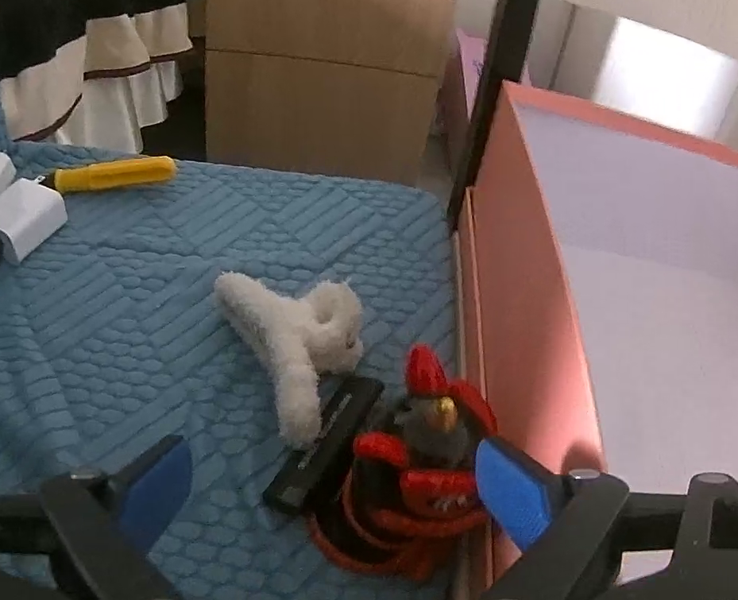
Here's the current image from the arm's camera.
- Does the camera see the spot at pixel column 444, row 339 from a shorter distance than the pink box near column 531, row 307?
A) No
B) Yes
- A
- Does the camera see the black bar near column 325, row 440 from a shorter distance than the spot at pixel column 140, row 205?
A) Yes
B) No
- A
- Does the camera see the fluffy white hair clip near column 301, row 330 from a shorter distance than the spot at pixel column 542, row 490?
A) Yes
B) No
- B
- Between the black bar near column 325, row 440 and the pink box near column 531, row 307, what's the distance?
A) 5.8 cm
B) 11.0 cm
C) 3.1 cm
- B
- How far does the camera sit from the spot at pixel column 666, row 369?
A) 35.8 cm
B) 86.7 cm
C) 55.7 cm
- A
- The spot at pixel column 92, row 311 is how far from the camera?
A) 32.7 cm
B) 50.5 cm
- A
